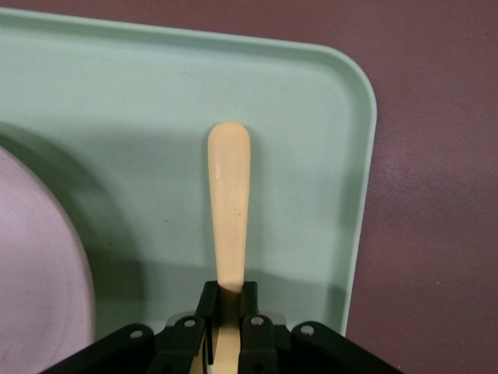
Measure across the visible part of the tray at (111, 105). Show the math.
Physical size ≈ 16.1 cm
Edge pixels: (157, 329), (191, 31)
Size in pixels = √((191 − 157)² + (329 − 31)²) = 300 px
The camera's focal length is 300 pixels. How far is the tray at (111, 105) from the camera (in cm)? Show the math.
Depth = focal length × physical size / size in pixels = 300 × 16.1 / 300 = 16.1 cm
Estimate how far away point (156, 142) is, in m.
0.160
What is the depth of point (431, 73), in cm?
16.2
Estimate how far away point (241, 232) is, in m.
0.151
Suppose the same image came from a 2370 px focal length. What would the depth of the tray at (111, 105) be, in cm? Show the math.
Depth = focal length × physical size / size in pixels = 2370 × 16.1 / 300 = 127.2 cm
